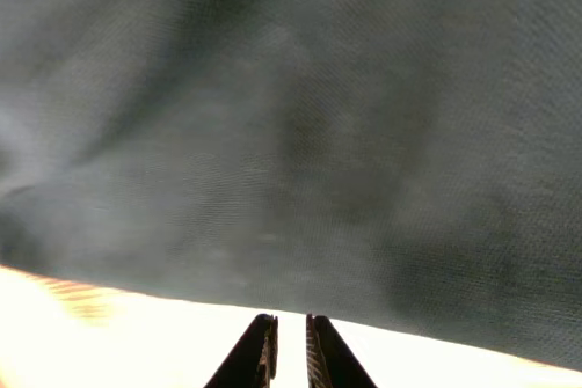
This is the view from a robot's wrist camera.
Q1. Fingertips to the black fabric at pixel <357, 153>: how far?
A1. About 49 mm straight-line.

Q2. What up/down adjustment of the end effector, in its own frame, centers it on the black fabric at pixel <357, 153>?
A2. Go 40 mm up.

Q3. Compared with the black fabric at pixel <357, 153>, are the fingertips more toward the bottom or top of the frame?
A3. The fingertips are nearer the bottom of the frame than the black fabric at pixel <357, 153>.

